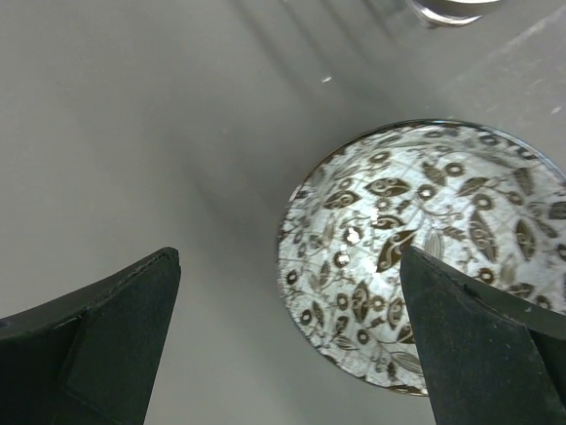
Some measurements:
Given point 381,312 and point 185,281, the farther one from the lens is point 185,281.
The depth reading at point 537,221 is 0.15 metres.
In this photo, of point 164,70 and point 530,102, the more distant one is point 164,70.
